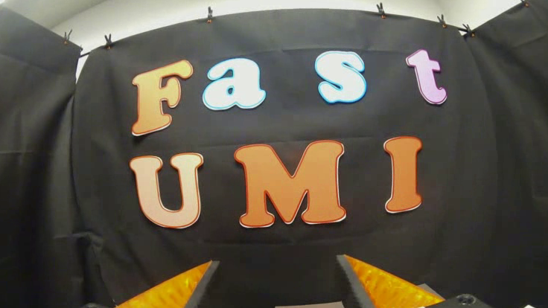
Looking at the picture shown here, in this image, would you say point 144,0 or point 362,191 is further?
point 144,0

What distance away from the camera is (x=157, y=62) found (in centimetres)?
92.0

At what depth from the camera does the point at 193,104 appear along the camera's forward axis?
0.869 metres

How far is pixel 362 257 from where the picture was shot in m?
0.752

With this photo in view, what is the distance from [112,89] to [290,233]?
1.055 metres

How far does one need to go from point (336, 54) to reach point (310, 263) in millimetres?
893

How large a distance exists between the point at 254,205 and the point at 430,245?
701 mm

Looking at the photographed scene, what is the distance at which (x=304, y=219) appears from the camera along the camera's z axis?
776mm

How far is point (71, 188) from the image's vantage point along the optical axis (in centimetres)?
74.6

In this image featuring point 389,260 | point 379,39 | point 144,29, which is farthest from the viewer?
point 144,29

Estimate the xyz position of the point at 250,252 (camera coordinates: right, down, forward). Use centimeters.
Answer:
(-8.3, 39.2, 78.1)

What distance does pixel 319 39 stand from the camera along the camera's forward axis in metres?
0.870

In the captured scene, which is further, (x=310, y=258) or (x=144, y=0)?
(x=144, y=0)

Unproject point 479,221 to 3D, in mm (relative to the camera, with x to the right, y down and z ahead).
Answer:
(868, 311, 717)

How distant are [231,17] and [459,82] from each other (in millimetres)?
1059

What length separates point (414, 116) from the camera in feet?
2.609

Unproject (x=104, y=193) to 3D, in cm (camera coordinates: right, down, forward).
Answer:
(-72.0, 18.3, 84.2)

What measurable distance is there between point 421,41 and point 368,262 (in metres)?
1.094

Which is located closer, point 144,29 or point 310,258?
point 310,258

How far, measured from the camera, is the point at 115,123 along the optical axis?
89.8cm

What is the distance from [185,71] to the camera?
89.8 centimetres

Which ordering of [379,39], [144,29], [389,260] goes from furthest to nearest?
[144,29]
[379,39]
[389,260]

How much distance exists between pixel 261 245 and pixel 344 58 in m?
0.848
